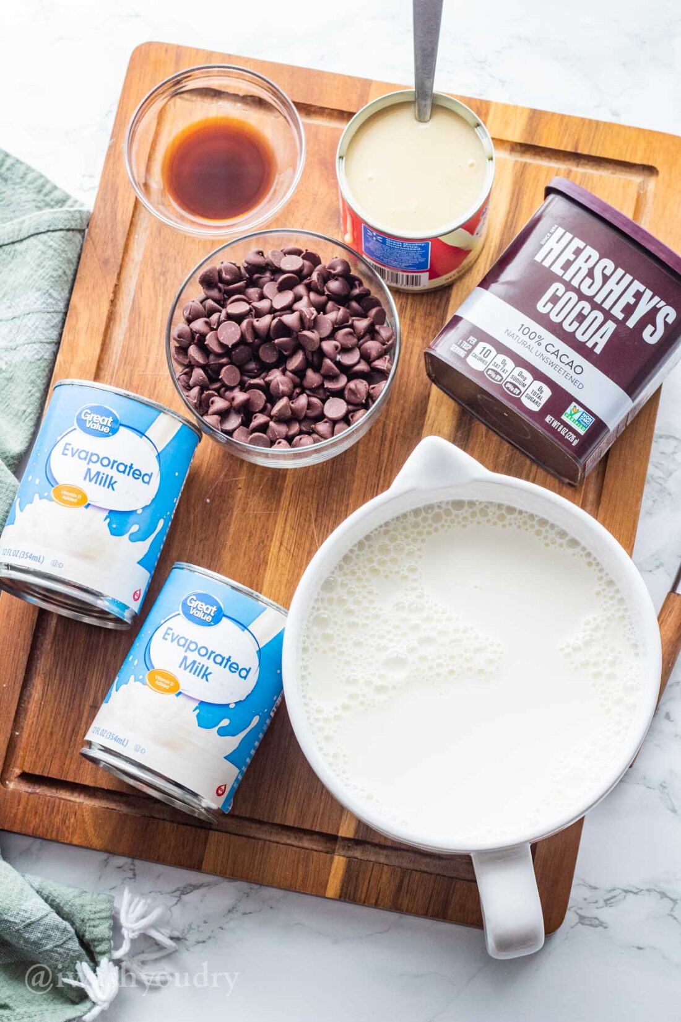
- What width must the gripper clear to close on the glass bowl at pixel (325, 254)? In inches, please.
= 4.7
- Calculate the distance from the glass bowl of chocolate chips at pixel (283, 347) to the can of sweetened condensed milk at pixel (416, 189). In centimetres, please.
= 10.1
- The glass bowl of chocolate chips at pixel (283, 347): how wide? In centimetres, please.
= 11.6
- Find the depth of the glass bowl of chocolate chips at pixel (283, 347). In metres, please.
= 0.709
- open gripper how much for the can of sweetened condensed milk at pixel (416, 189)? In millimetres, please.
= 74
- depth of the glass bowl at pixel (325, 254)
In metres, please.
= 0.751
